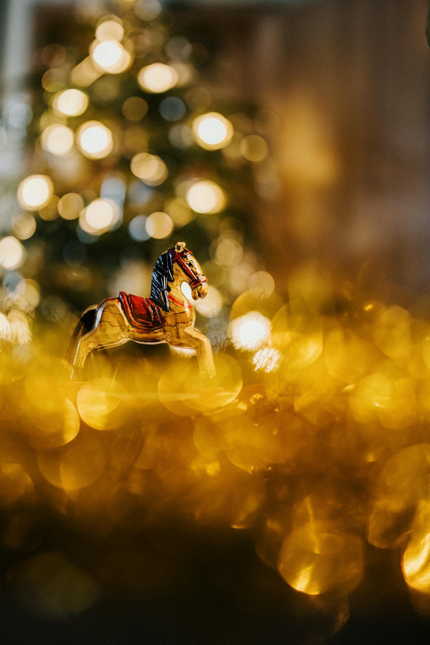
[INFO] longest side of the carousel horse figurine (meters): 0.08
